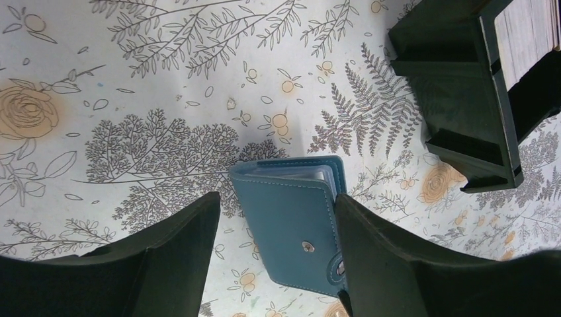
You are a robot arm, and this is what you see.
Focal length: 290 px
**Distance of the holder @ (288, 218) from the lens?
a) 17.5 centimeters
b) 35.9 centimeters
c) 25.1 centimeters**
a)

**Tell me the distance between the camera and the surface at (522, 49).
a) 31.6 centimeters
b) 17.1 centimeters**
b)

**In this picture, how far from the camera is the surface at (257, 290)?
a) 24.2 centimeters
b) 46.8 centimeters
c) 12.5 centimeters
d) 6.5 centimeters**
a)

